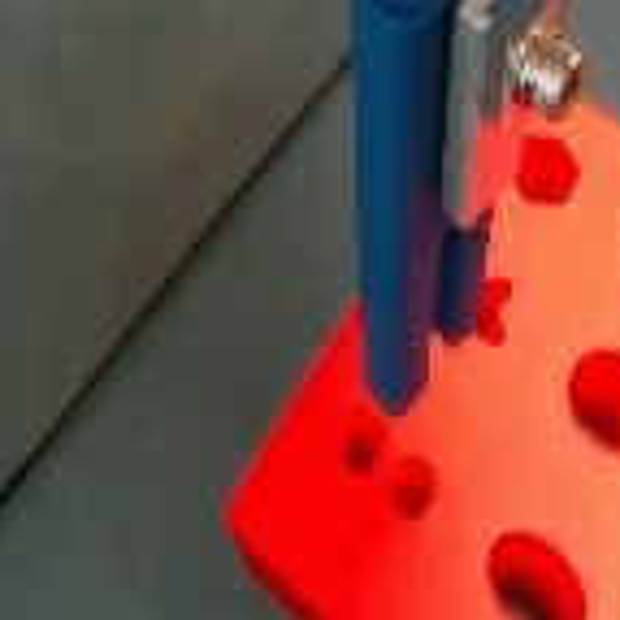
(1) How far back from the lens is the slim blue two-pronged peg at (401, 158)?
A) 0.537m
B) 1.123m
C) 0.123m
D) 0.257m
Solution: C)
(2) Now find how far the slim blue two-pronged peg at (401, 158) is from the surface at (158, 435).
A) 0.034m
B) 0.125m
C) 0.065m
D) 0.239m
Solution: D)
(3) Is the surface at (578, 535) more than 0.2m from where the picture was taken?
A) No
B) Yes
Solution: B)
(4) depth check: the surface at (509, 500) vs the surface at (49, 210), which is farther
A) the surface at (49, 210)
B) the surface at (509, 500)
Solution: A)
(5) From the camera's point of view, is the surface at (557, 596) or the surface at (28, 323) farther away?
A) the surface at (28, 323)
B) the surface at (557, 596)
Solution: A)
